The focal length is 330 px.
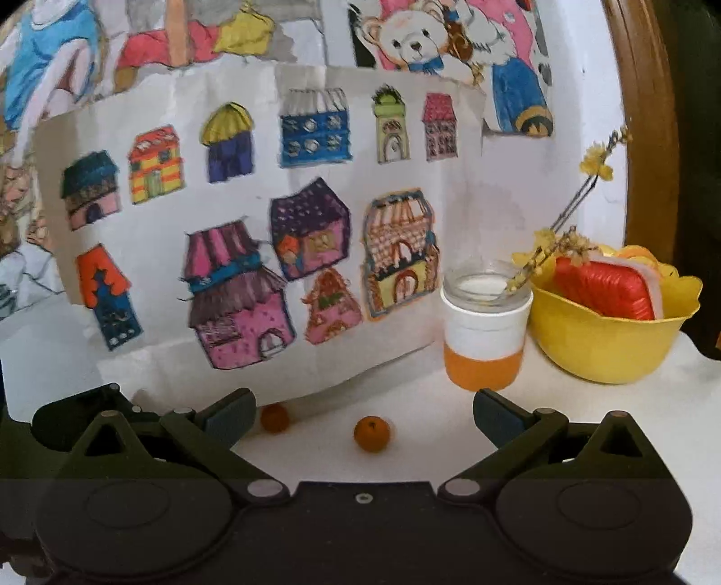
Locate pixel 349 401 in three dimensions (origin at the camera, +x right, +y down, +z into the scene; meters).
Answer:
(-0.013, 0.086, 0.310)

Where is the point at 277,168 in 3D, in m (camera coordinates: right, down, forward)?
(-0.057, -0.094, 0.205)

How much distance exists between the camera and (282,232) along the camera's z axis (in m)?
0.222

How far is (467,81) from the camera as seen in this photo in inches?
9.84

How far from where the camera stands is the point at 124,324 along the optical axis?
20.7cm

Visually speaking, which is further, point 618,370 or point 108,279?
point 618,370

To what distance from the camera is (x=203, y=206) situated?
7.72 inches

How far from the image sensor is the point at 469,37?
0.761 feet

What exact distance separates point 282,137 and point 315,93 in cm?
4.4

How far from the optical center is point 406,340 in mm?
316

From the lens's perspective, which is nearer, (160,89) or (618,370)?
(160,89)

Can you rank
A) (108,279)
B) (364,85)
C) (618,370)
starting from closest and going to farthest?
1. (108,279)
2. (364,85)
3. (618,370)

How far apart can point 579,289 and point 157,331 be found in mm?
385

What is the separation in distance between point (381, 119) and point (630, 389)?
34.2cm

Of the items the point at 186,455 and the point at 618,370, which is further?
the point at 618,370

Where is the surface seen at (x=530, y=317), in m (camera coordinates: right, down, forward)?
(0.174, 0.007, 0.322)

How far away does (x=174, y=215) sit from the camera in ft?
0.629

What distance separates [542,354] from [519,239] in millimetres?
131

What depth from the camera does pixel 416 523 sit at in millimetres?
47

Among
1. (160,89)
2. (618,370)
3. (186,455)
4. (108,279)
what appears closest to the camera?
(186,455)

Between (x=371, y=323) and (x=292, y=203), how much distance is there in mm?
120

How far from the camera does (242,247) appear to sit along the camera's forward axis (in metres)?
0.216

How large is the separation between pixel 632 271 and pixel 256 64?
1.093 ft
